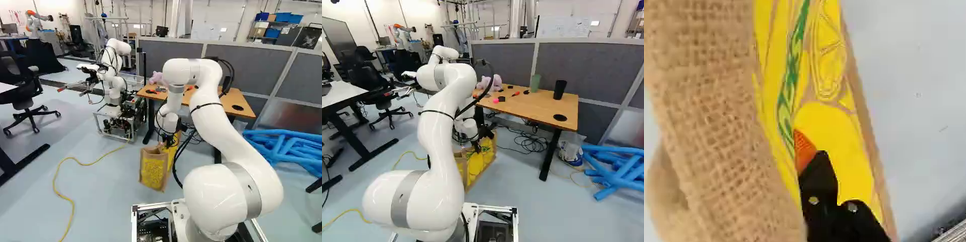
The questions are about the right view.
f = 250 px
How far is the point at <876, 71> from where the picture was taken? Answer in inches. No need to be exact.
about 22 in
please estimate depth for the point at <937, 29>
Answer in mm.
about 518 mm
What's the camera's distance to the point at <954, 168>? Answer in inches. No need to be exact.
about 24 in
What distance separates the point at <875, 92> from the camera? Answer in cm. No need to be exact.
about 56 cm
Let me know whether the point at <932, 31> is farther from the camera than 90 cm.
no
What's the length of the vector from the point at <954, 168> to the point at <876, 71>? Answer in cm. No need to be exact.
about 29 cm
